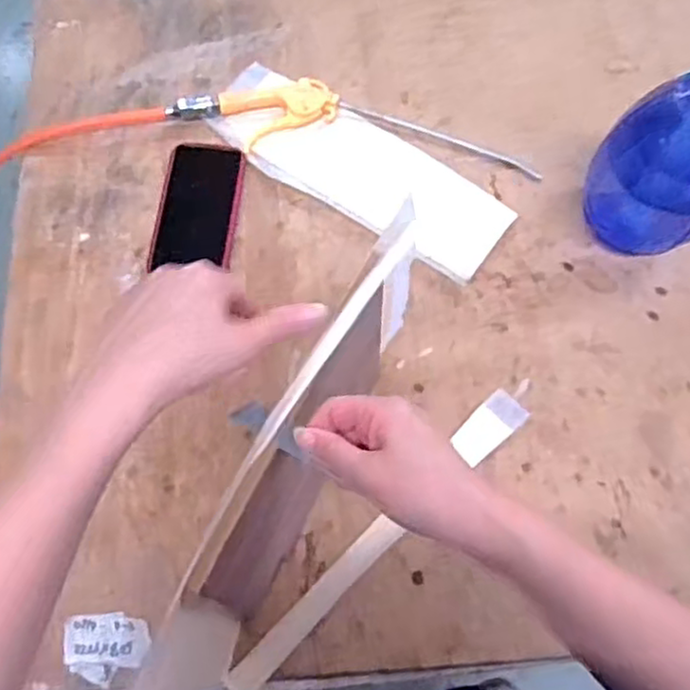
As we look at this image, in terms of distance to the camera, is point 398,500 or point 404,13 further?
point 404,13

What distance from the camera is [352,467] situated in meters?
0.414

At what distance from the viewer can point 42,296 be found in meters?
0.733

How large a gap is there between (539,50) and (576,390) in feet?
1.363

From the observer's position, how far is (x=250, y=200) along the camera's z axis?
776mm

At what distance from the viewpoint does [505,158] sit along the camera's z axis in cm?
80.8

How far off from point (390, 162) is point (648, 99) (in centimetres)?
26.9

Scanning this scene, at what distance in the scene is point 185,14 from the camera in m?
0.865

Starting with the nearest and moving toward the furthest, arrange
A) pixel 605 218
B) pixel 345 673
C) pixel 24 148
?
1. pixel 345 673
2. pixel 605 218
3. pixel 24 148

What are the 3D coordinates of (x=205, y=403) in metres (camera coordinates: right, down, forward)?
(-0.131, 0.054, 0.675)

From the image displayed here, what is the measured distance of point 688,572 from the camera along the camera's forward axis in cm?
65.5

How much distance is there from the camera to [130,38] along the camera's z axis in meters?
0.846

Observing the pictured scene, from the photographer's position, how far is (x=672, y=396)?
71.6 centimetres

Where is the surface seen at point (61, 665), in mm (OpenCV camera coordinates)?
(-242, 273, 618)

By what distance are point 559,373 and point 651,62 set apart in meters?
0.435

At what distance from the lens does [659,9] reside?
34.82 inches

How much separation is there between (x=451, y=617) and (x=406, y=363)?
233mm

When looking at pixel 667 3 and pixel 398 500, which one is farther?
pixel 667 3

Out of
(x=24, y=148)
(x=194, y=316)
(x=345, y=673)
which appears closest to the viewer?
(x=194, y=316)

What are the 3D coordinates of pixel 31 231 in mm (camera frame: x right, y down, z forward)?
(-333, -121, 758)

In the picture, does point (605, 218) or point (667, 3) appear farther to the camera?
point (667, 3)

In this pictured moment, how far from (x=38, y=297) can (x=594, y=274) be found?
22.75 inches

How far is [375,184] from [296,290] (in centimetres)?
15.4
